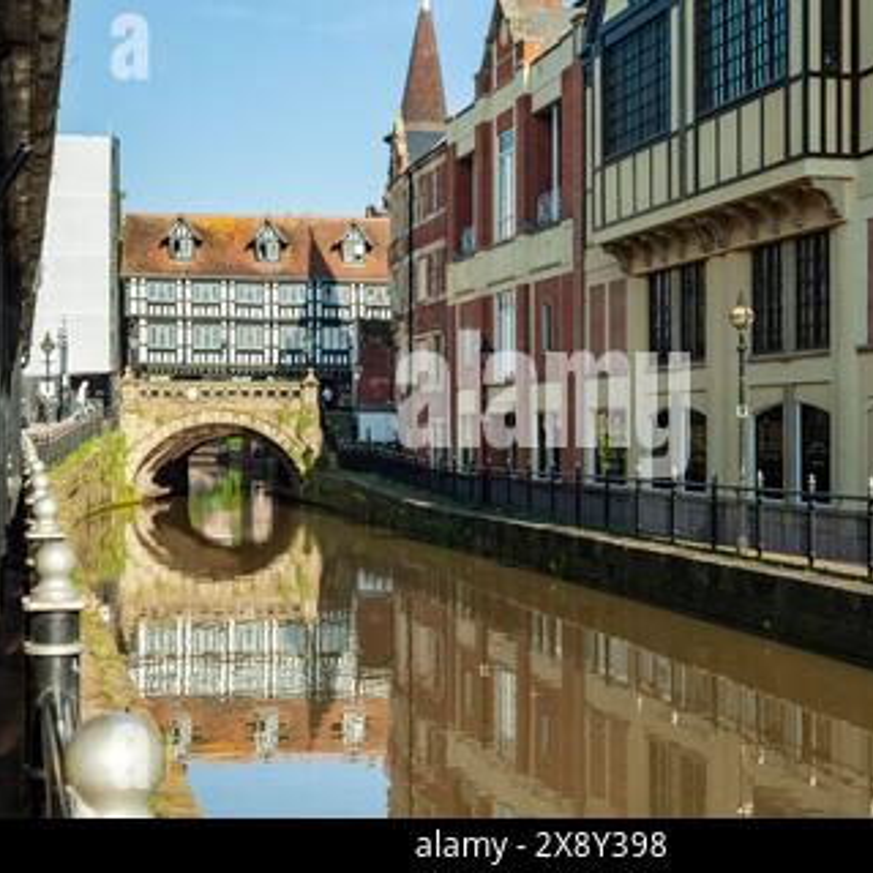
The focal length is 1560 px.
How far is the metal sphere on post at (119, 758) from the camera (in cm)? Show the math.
Edges: (113, 711), (113, 818)
Physical size ~ 23.0 cm
Size in pixels = 818 - 711 = 107 px
Distance = focal length * physical size / size in pixels = 1560 * 23.0 / 107 = 335.3 cm
